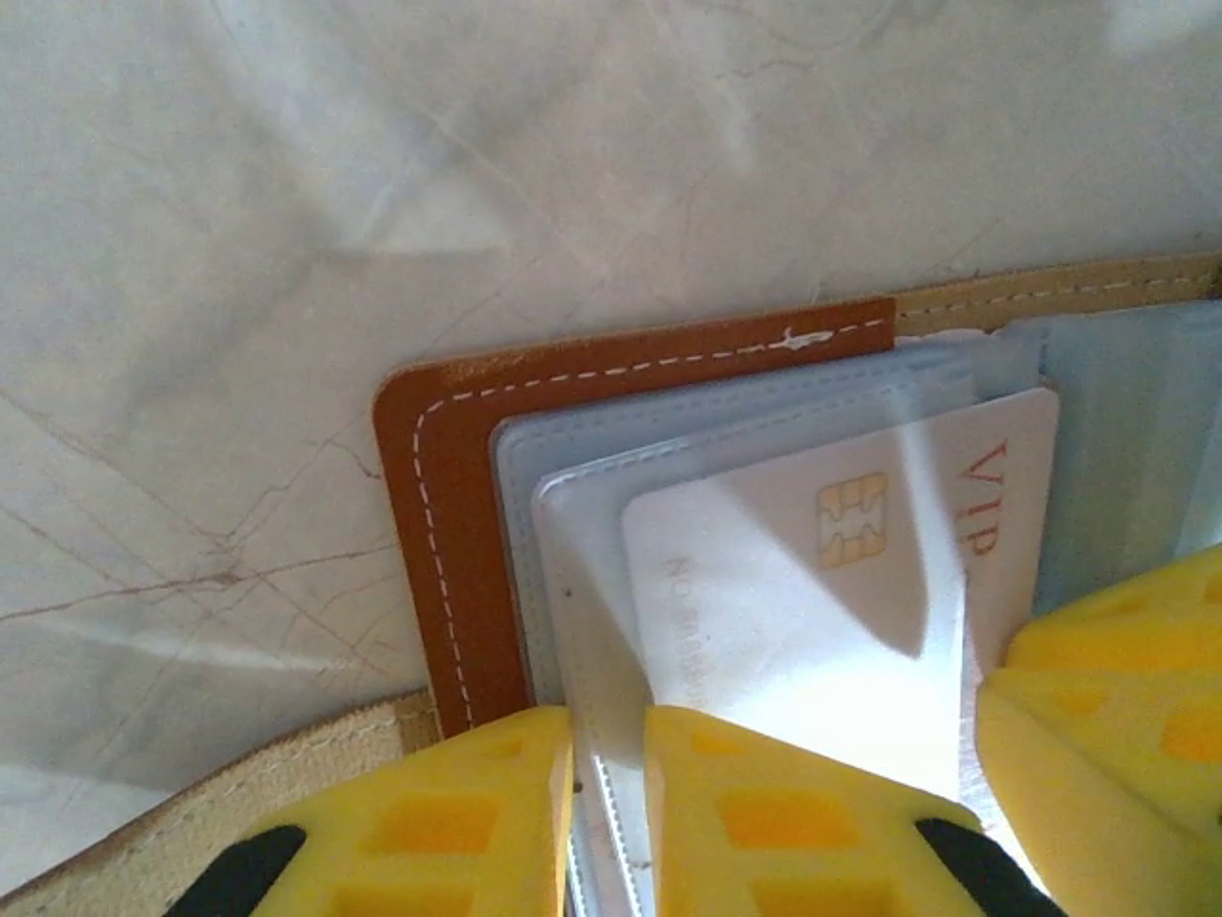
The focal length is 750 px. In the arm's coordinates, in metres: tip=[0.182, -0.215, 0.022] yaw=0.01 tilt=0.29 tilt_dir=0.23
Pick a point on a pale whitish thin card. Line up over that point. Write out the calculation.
Pale whitish thin card: at (799, 577)
Spot straight below the gripper: (606, 744)
Error right in the image ≈ 0.023 m
Error up in the image ≈ 0.022 m
Image right, in the arm's axes = (cos(yaw), sin(yaw)) = (cos(0.01), sin(0.01)) = (1.000, 0.010)
Image up, in the arm's axes = (-sin(yaw), cos(yaw)) = (-0.010, 1.000)
Move = error right × image right + error up × image up = 0.023 × (1.000, 0.010) + 0.022 × (-0.010, 1.000) = (0.023, 0.022) m
Target = tip + move = (0.182, -0.215) + (0.023, 0.022) = (0.205, -0.193) m
Distance to move = √(0.023² + 0.022²) = 0.032 m
Lined up already (within 0.02 m)? 0.032 ≥ 0.02, so no
